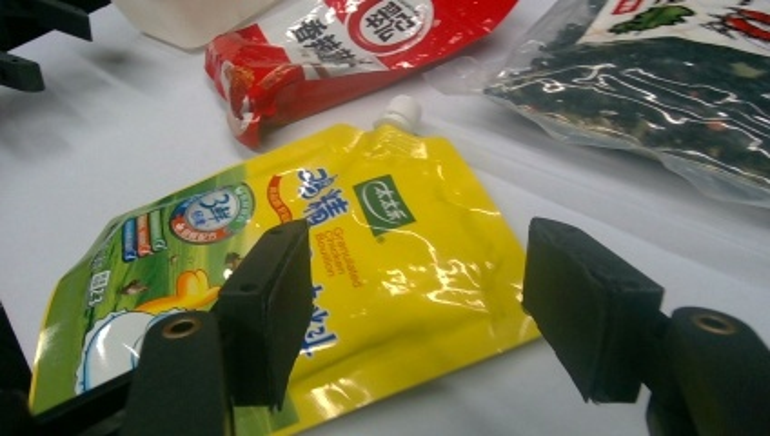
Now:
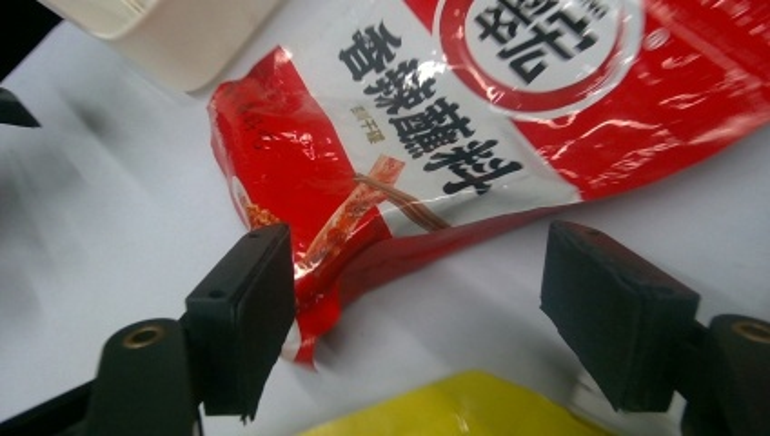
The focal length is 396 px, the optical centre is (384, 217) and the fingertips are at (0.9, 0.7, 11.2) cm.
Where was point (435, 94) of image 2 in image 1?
[340, 47]
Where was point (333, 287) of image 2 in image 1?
[272, 104]
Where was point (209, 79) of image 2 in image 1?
[206, 42]
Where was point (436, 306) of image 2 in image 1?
[329, 123]
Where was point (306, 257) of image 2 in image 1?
[260, 82]
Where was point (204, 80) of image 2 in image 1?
[202, 42]
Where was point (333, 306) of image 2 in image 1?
[269, 115]
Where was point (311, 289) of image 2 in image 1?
[261, 96]
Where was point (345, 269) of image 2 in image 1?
[280, 94]
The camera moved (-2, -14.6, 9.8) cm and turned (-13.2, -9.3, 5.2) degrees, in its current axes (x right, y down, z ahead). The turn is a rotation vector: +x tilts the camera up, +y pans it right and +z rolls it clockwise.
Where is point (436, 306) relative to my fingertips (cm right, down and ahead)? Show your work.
Match in image 1: (329, 123)
Lens distortion: small
Without the rotation = (329, 123) rotated by (13.2, 9.3, -5.2) degrees = (379, 24)
Shift in y = 24 − 306 = -282 px
Pixels from centre = 24 − 217 = -193 px
Depth = (focal length × move down − pixels from centre × move ahead) / shift = (396 × (-14.6) − (-193) × 9.8) / (-282) = (-5781.6 − (-1891.4)) / (-282) = -3890.2 / (-282) = 13.8 cm
Right of the camera = (x − centre x) × depth / focal length = (436 − 384) × 13.8 / 396 = 1.8 cm
Down from the camera = (y − centre y) × depth / focal length = (306 − 217) × 13.8 / 396 = 3.1 cm
From the fingertips = (right, down, depth) − fingertips = (1.8, 3.1, 13.8) − (0.9, 0.7, 11.2) = (0.9, 2.4, 2.6) cm
Is that point where the fingertips would close? no
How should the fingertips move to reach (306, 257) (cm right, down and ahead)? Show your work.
Match in image 1: (260, 82)
Lens distortion: small
Without the rotation = (260, 82) rotated by (13.2, 9.3, -5.2) degrees = (302, -12)
Shift in y = -12 − 257 = -269 px
Pixels from centre = -12 − 217 = -229 px
Depth = (focal length × move down − pixels from centre × move ahead) / shift = (396 × (-14.6) − (-229) × 9.8) / (-269) = (-5781.6 − (-2244.2)) / (-269) = -3537.4 / (-269) = 13.2 cm
Right of the camera = (x − centre x) × depth / focal length = (306 − 384) × 13.2 / 396 = -2.6 cm
Down from the camera = (y − centre y) × depth / focal length = (257 − 217) × 13.2 / 396 = 1.3 cm
From the fingertips = (right, down, depth) − fingertips = (-2.6, 1.3, 13.2) − (0.9, 0.7, 11.2) = (-3.5, 0.6, 2.0) cm
Is that point where the fingertips would close? no
